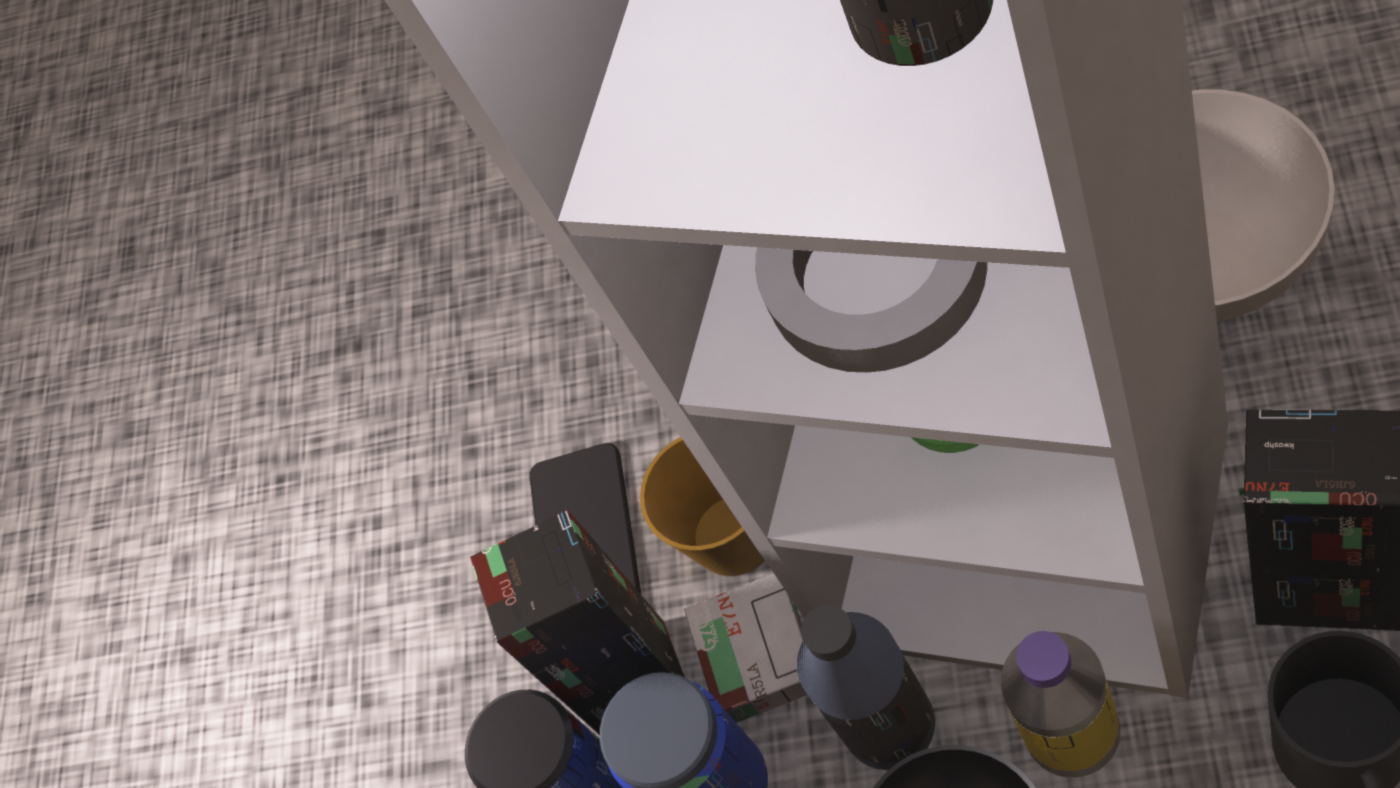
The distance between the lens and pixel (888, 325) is thirty-six inches.
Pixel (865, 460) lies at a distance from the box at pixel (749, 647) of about eight inches.
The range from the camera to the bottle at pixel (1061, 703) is forty-two inches.
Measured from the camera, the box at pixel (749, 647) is forty-nine inches away.
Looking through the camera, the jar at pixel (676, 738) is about forty-four inches away.
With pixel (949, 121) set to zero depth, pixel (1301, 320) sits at twenty inches.
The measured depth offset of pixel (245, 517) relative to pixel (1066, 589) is nine inches.
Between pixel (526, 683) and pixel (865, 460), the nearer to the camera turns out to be pixel (865, 460).
